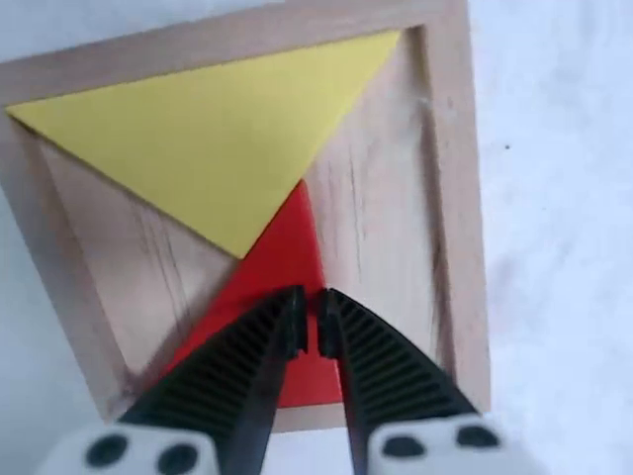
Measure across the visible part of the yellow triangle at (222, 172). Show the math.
Actual span ≈ 5.4 cm
Endpoints: (202, 68), (239, 257)
Apparent span = √((239 - 202)² + (257 - 68)²) = 193 px
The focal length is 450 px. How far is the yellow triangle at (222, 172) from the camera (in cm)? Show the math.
Depth = focal length · actual span / apparent span = 450 · 5.4 / 193 = 12.6 cm
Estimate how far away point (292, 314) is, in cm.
12.0
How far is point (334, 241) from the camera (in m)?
0.14
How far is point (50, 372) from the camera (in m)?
0.16
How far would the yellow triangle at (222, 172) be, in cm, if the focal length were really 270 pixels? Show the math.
Depth = focal length · actual span / apparent span = 270 · 5.4 / 193 = 7.6 cm
